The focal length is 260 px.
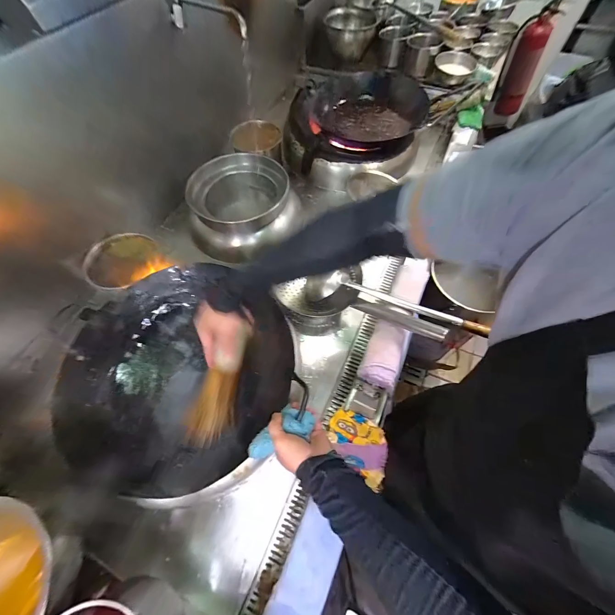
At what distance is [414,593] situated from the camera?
25.9 cm

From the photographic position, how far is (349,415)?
57.3cm

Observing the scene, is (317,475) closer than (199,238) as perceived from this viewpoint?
Yes

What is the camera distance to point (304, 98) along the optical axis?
1.05m

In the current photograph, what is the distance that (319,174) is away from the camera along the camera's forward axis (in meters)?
1.06

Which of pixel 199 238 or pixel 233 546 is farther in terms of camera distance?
pixel 199 238

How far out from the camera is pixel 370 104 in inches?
42.32

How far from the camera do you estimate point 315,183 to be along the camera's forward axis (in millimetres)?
1111

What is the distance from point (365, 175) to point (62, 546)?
1.20m

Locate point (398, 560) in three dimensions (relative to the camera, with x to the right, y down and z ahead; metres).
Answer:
(0.096, 0.266, 0.279)

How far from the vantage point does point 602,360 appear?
16.5 centimetres

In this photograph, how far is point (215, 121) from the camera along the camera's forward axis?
1016 millimetres

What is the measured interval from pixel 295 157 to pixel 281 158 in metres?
0.06

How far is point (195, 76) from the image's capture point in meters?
0.87

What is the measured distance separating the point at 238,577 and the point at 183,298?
60.7 cm

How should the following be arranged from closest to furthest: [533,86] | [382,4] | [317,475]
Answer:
1. [317,475]
2. [382,4]
3. [533,86]

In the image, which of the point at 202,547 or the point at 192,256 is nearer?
the point at 202,547

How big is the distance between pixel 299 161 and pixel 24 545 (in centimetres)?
125.3

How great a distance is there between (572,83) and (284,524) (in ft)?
5.07

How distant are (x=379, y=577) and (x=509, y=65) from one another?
2261mm

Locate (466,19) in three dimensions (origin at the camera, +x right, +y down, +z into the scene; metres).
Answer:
(0.805, -1.453, 1.335)

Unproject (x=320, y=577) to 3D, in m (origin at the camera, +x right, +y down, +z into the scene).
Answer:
(0.024, 0.487, 0.477)

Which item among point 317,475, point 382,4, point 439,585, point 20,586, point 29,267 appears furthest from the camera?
point 382,4
